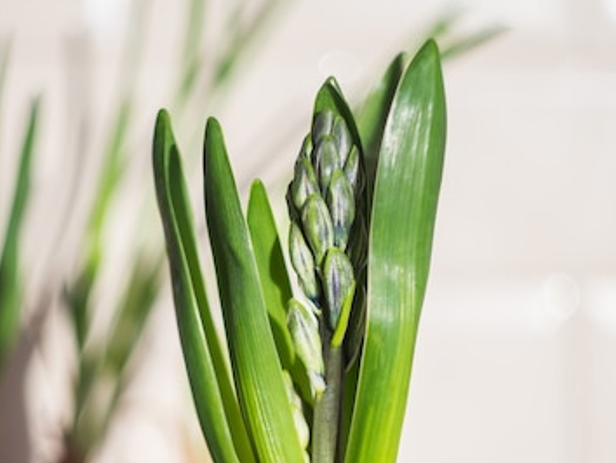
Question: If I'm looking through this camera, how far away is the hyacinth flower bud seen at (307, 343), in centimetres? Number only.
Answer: 50.8

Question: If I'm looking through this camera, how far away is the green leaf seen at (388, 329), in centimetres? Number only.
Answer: 49.9

